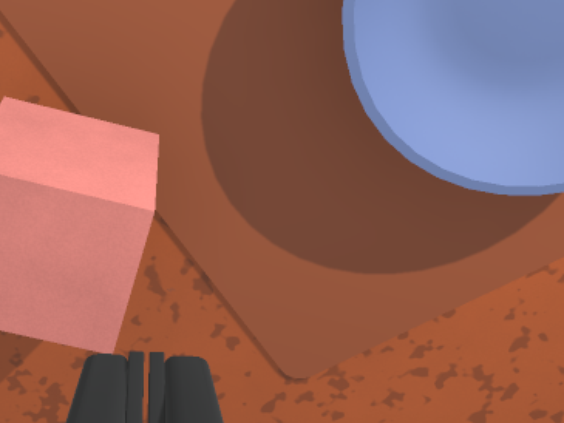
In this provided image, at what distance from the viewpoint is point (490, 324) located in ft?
0.978

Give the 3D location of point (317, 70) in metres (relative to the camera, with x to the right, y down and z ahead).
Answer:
(0.010, -0.043, 0.241)

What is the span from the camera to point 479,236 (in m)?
0.277

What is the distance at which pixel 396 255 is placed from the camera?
0.910ft

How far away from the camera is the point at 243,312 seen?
0.283 m

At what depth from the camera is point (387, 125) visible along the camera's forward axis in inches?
8.96

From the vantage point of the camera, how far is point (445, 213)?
0.271 meters

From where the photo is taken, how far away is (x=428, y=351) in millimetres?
301

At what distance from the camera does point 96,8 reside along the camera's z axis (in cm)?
22.3

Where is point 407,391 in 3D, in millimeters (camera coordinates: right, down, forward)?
(46, 69, 310)

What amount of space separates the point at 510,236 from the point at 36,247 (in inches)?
6.29

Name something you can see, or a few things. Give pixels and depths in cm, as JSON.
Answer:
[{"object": "block", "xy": [53, 226], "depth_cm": 20.0}]
